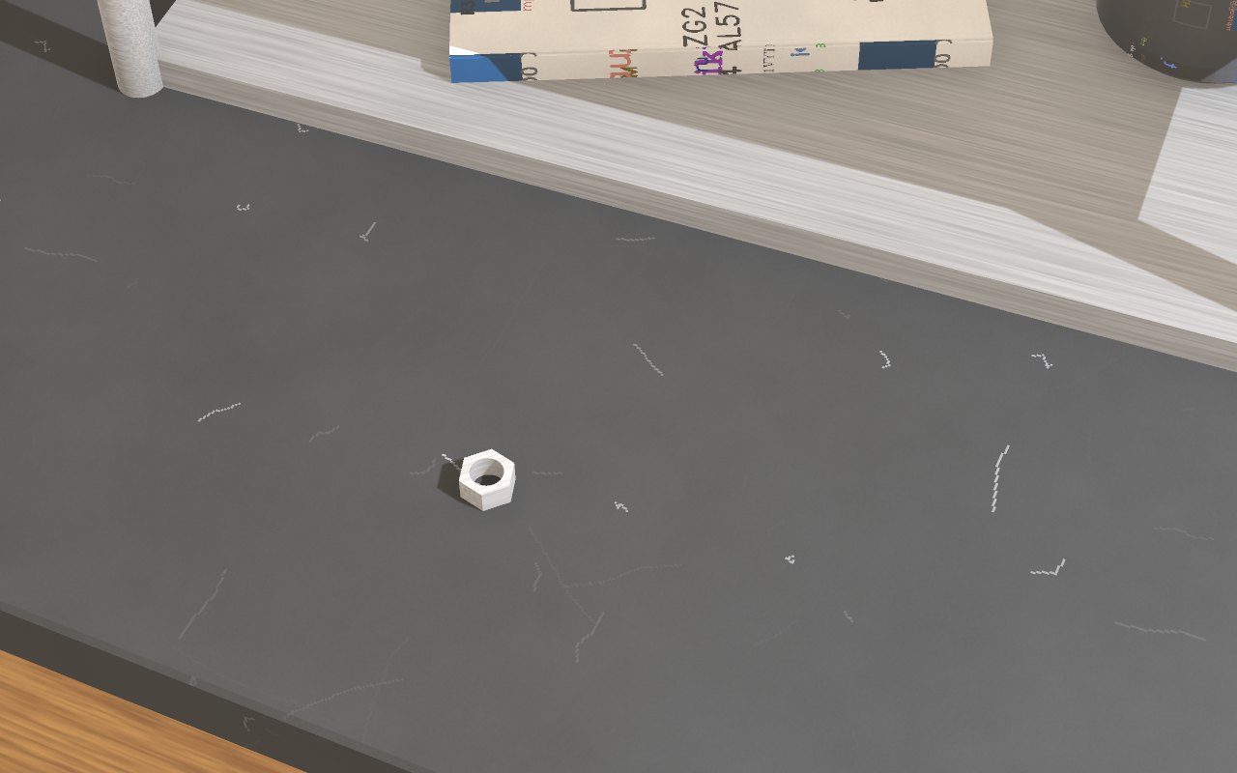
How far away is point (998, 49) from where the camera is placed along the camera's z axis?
851mm

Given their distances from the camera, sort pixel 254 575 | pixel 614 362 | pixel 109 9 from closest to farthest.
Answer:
pixel 254 575 → pixel 614 362 → pixel 109 9

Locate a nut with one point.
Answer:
[484, 468]

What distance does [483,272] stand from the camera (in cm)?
80.4

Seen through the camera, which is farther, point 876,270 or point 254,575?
point 876,270

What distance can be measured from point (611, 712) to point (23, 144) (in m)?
0.321

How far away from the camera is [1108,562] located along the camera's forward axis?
0.722m

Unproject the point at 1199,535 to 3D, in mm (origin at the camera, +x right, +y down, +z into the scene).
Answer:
(180, 46, 728)

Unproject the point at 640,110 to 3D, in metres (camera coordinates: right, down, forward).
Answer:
(0.008, -0.098, 0.834)

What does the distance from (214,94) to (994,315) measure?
29.4 centimetres

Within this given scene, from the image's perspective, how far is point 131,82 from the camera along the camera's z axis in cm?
85.6

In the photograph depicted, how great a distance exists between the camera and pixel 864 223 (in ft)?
2.614

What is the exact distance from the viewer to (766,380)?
2.529 feet

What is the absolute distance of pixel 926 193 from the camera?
2.643 ft

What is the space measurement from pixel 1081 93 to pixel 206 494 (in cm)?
33.8

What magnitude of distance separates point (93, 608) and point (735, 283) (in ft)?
0.784

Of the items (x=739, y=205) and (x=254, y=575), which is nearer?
(x=254, y=575)

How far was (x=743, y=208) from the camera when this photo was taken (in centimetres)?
80.2
